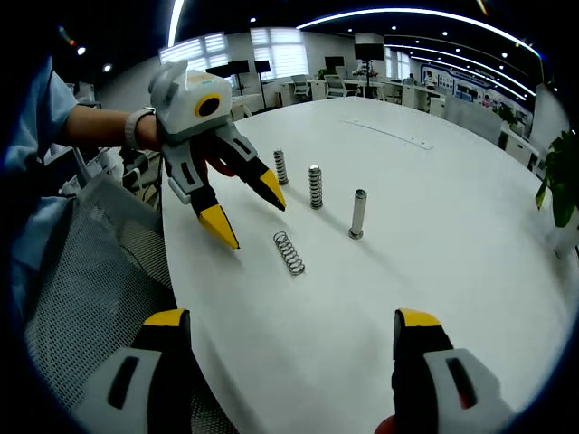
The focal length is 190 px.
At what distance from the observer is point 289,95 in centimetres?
383.0

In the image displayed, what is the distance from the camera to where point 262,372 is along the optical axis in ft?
0.40

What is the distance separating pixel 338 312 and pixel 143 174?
2.32m

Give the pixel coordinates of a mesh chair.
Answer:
[100, 263]

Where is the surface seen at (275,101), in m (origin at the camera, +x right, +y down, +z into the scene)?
(-0.462, -3.153, 4.194)

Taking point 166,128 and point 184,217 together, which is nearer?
point 166,128

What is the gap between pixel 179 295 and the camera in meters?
0.18

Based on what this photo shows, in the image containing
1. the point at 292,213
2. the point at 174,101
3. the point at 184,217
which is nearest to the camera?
the point at 174,101

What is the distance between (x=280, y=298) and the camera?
17.4 cm

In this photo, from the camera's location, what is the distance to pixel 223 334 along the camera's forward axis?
5.94 inches

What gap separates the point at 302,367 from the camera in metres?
0.12

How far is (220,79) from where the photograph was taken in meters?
0.13

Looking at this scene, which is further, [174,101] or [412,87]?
[412,87]

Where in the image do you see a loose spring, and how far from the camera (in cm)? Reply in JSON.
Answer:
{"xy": [289, 251], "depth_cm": 20.5}

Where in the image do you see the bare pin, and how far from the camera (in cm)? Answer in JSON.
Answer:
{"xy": [359, 213], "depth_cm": 18.9}

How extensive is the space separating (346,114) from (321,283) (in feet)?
2.24

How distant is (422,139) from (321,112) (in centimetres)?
42.0

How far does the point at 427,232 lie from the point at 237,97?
283.2cm

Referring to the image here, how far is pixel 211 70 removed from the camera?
2.81m

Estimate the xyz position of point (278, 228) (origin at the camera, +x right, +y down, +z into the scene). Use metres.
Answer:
(-0.019, 0.006, 0.242)
